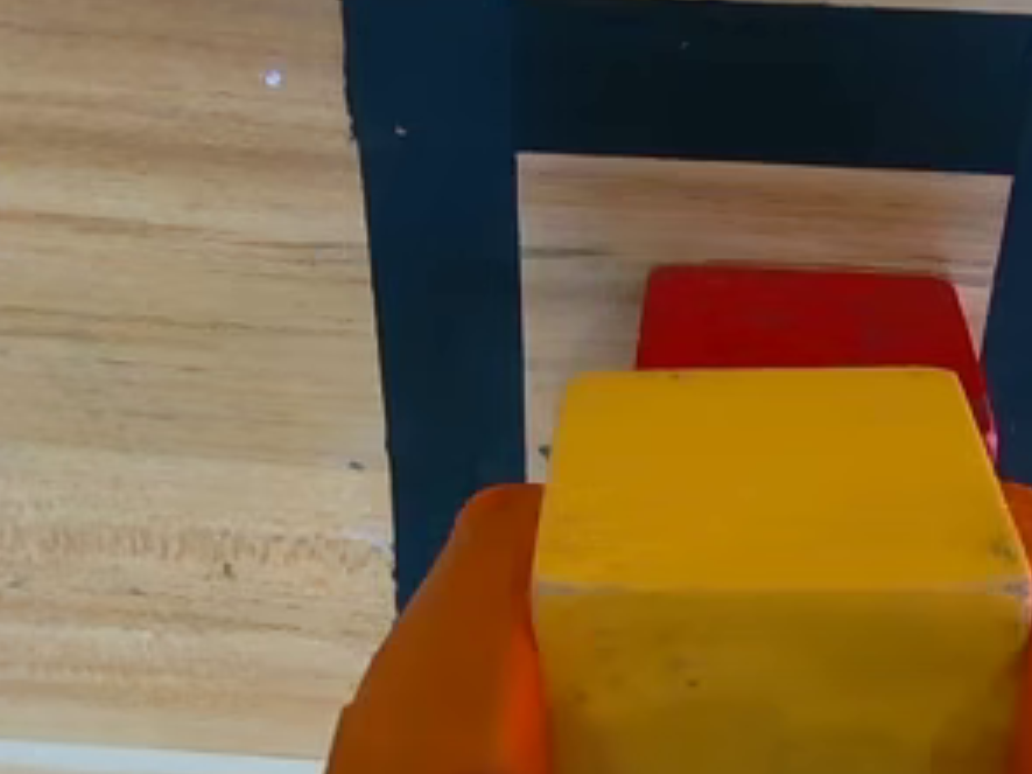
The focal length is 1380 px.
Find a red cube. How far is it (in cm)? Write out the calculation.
Location: (806, 320)
Edge pixels: (649, 286), (982, 369)
Size in pixels = √((982 − 649)² + (369 − 286)²) = 343 px
True size ≈ 4.3 cm
Distance = focal length × true size / size in pixels = 1380 × 4.3 / 343 = 17.3 cm
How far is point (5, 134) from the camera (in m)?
0.172
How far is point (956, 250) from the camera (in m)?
0.177
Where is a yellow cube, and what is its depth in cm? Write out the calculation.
Location: (778, 579)
Edge pixels: (533, 623), (1030, 623)
Size in pixels = 1030 − 533 = 497 px
True size ≈ 4.2 cm
Distance = focal length × true size / size in pixels = 1380 × 4.2 / 497 = 11.7 cm
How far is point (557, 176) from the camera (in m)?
0.174
